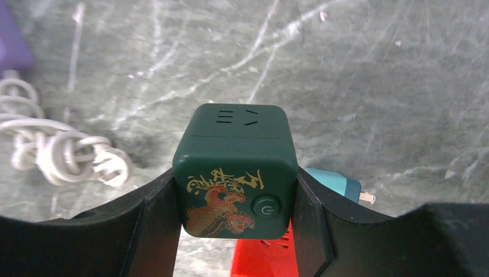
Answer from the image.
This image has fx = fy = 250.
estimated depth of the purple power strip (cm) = 26
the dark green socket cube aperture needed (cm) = 5
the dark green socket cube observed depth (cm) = 11
